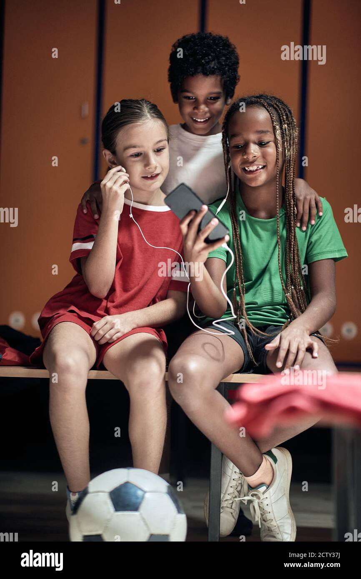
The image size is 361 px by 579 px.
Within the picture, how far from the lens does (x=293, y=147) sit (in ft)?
4.74

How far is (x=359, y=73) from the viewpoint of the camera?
2355 millimetres

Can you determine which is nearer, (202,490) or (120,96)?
(202,490)

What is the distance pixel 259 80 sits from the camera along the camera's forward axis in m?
2.38

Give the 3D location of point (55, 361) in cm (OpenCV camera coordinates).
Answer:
(-26, 15, 117)

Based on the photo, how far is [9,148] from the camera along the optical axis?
2.46 meters

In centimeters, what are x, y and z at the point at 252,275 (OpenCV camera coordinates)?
(18, -3, 142)

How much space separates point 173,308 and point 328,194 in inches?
49.4

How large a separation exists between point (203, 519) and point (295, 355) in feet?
2.12

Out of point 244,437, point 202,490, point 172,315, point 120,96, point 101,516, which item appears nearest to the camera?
point 101,516

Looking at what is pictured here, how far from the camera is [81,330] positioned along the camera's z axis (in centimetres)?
128

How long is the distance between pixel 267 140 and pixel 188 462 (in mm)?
1324

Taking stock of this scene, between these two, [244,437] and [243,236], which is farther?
[243,236]

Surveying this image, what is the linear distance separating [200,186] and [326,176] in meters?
1.00

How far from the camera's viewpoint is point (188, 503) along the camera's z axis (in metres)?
1.74

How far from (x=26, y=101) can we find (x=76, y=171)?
37 cm

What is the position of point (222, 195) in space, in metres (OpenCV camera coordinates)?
(0.11, -0.26, 1.56)

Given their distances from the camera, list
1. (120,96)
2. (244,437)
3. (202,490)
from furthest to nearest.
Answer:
1. (120,96)
2. (202,490)
3. (244,437)

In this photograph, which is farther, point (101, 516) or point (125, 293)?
point (125, 293)

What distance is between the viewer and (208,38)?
1694 millimetres

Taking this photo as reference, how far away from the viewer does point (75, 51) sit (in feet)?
7.97

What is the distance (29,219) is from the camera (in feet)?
8.07

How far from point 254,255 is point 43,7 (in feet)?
5.56
